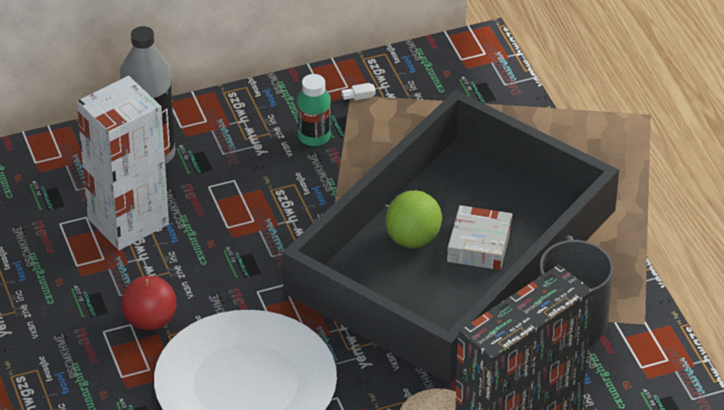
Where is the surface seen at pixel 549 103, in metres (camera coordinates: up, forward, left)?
(0.139, 3.760, -0.257)

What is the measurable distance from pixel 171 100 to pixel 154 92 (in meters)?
0.046

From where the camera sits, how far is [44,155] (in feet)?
12.084

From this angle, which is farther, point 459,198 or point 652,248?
point 652,248

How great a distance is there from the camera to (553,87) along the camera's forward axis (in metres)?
4.960

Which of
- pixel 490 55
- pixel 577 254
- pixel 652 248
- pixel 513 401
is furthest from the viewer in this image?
pixel 652 248

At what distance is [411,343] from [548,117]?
1.617 feet

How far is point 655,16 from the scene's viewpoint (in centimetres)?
510.0

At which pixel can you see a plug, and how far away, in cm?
[359,91], 375.5 cm

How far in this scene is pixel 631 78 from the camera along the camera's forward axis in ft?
16.333

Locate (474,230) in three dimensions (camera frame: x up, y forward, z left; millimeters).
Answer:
(-33, 3541, -145)

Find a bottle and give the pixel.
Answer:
(313, 111)

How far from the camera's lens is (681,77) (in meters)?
4.980

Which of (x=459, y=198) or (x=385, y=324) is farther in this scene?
(x=459, y=198)

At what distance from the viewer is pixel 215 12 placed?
3.902 meters

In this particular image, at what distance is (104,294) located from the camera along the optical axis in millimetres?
3501

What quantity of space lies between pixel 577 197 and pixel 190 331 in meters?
0.559

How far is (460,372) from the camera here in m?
3.189

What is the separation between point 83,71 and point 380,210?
54.5cm
